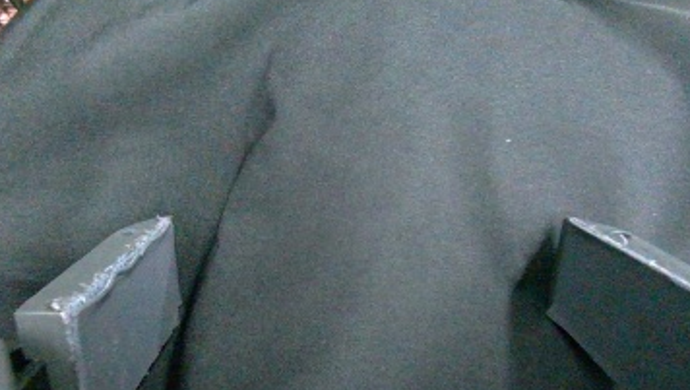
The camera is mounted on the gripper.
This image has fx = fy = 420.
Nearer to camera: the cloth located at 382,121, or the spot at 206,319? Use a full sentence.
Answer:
Weighing the cloth located at 382,121 against the spot at 206,319 for camera distance, the nearer is the spot at 206,319.
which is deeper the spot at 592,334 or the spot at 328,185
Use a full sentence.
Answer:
Measured from the camera, the farther of the spot at 592,334 and the spot at 328,185 is the spot at 328,185.
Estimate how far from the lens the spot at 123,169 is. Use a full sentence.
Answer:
Looking through the camera, the spot at 123,169 is about 9.8 cm away.
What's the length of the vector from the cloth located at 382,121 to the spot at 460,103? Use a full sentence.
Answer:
The straight-line distance between the cloth located at 382,121 and the spot at 460,103 is 2.6 cm.
